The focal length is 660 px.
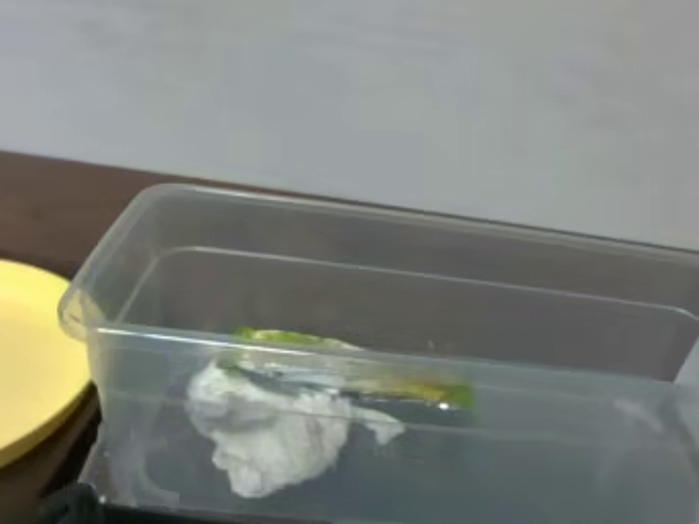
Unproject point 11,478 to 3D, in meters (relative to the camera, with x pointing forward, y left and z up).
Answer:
(0.299, 0.147, -0.095)

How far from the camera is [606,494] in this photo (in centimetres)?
27.8

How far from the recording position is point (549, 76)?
559 mm

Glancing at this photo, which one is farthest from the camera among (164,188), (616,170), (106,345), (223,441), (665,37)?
(616,170)

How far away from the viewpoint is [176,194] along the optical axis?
0.330 meters

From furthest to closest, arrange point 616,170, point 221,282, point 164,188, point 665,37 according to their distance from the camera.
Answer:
point 616,170 > point 665,37 > point 221,282 > point 164,188

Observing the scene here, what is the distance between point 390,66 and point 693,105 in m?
0.268

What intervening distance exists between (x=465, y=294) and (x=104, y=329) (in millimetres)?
193

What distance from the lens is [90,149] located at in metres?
0.618

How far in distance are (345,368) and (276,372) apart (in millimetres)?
27

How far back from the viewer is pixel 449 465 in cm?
27.5

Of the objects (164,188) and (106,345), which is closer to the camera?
(106,345)

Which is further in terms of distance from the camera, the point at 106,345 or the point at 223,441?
the point at 223,441

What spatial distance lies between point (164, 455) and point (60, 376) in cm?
10.0

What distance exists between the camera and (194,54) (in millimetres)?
574

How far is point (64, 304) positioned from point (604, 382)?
0.203 meters

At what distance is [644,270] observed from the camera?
0.350 meters

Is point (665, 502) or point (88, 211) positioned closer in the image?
point (665, 502)

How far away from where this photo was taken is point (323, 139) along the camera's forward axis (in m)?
0.598

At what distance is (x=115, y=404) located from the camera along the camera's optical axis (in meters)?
0.272

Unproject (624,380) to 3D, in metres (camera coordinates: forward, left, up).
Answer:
(0.244, -0.107, -0.046)

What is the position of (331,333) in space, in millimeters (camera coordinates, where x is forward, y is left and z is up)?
(375, 9, -41)

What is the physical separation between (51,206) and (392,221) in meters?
0.318
